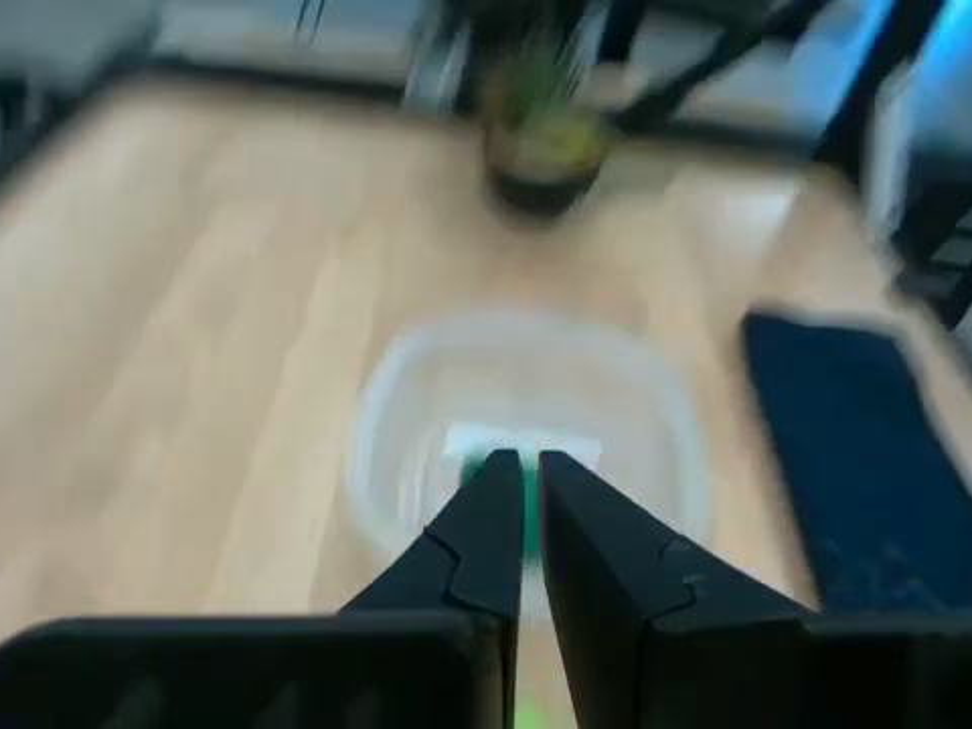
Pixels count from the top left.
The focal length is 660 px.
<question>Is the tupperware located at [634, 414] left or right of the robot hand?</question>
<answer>right</answer>
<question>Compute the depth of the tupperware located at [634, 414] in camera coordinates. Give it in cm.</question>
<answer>37.5 cm</answer>
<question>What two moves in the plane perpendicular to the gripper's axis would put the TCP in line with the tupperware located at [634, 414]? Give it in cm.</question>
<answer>right by 8.0 cm; down by 9.6 cm</answer>
